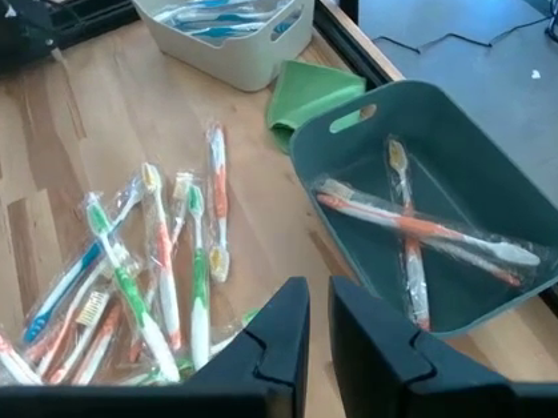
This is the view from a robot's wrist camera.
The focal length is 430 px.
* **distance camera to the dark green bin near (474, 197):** 14 inches.
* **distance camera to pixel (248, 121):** 19 inches.
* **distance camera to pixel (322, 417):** 12 inches.
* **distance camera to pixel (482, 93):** 60 inches.
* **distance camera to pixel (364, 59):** 19 inches.
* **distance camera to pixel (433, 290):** 14 inches.
